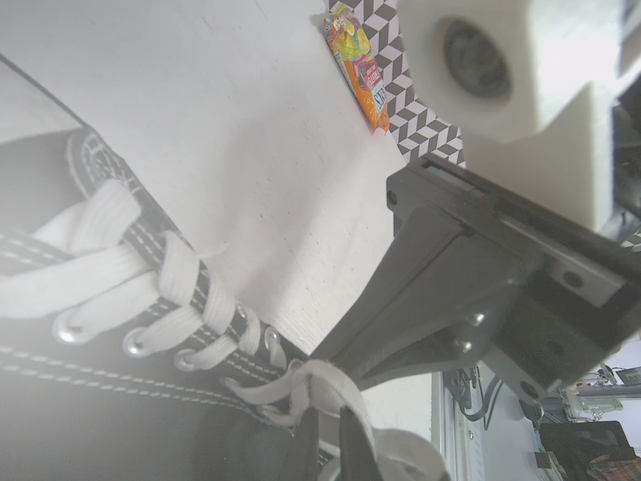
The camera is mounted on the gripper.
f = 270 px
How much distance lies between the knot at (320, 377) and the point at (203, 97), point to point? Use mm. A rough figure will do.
173
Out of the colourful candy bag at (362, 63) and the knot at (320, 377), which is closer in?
knot
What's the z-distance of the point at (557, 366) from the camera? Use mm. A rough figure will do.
106
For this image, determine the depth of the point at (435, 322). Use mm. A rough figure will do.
96
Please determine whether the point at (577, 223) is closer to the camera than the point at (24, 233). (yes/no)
no
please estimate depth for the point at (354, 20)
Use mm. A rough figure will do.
389
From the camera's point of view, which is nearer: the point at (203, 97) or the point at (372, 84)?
point at (203, 97)
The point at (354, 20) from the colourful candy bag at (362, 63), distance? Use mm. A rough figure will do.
54
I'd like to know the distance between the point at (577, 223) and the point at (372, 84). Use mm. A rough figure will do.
378
